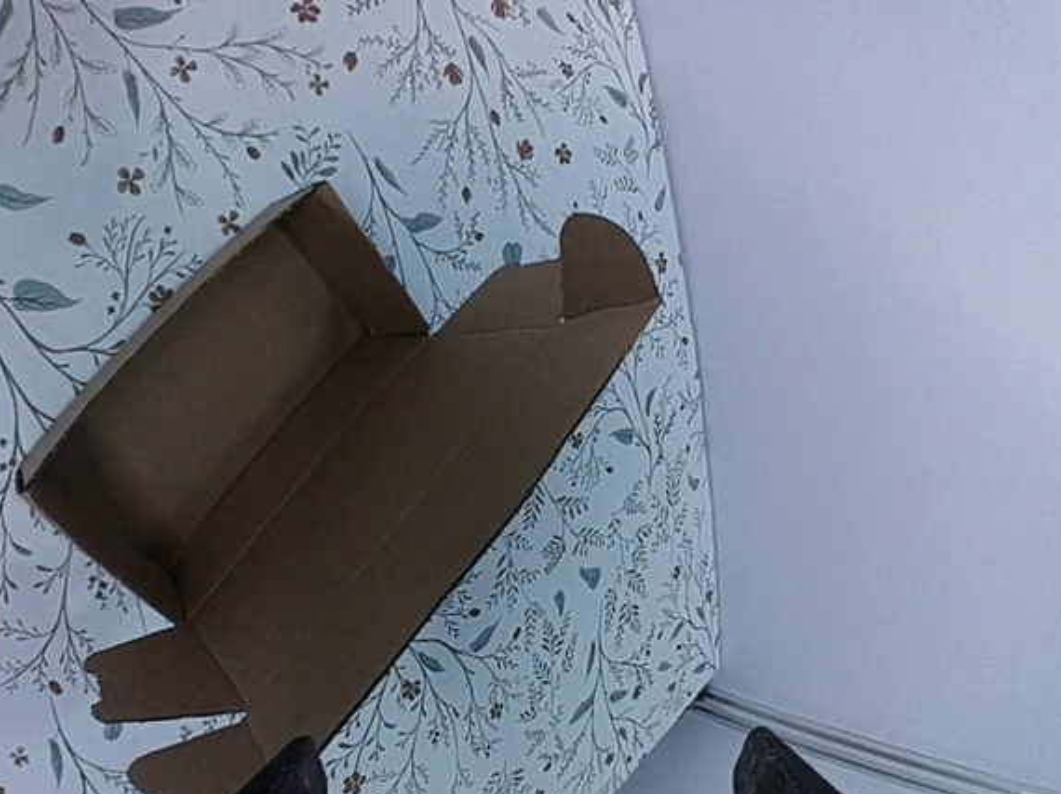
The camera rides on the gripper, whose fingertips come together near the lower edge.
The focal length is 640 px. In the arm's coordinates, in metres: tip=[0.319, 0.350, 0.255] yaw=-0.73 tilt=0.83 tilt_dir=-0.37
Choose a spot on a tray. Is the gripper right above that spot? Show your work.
Tray: at (203, 447)
Where the gripper would land: (154, 501)
Gap right in the picture: about 0.029 m
Gap up in the picture: about 0.022 m
Picture right, in the arm's axes = (cos(yaw), sin(yaw)) = (cos(-0.73), sin(-0.73)) = (0.745, -0.667)
Picture up, in the arm's axes = (-sin(yaw), cos(yaw)) = (0.667, 0.745)
Move = gap right * picture right + gap up * picture up = 0.029 * (0.745, -0.667) + 0.022 * (0.667, 0.745) = (0.036, -0.003) m
New position = tip + move = (0.319, 0.350) + (0.036, -0.003) = (0.355, 0.347) m
Length of the move = sqrt(0.036^2 + (-0.003)^2) = 0.036 m
Lined up (within 0.02 m)? 0.036 >= 0.02, so no
